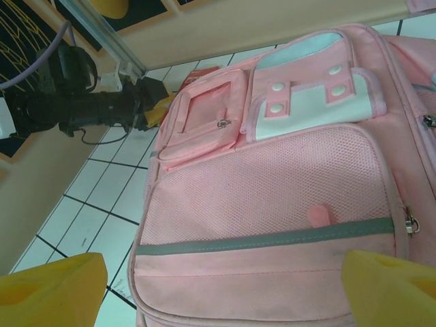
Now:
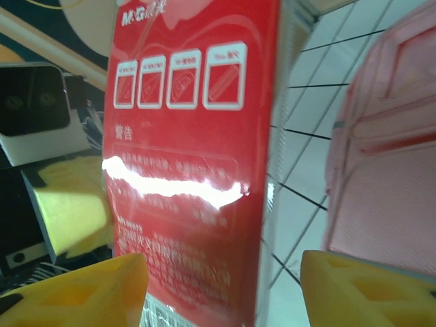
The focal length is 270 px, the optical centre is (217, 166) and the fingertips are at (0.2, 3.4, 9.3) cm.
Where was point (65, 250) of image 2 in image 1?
out of view
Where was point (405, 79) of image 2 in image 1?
[193, 121]
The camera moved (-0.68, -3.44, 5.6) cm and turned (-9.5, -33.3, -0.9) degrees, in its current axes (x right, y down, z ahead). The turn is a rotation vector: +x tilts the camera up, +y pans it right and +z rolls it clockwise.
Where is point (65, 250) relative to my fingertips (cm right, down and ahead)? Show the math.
Match in image 1: out of view, so can't triangulate
Depth ≈ 12.8 cm
Right of the camera = (x − centre x) × depth / focal length = (65 − 217) × 12.8 / 270 = -7.2 cm
Down from the camera = (y − centre y) × depth / focal length = (250 − 166) × 12.8 / 270 = 4.0 cm
Offset = (right, down, depth) − fingertips = (-7.2, 4.0, 12.8) − (0.2, 3.4, 9.3) = (-7.4, 0.6, 3.5) cm
Between the fingers? no
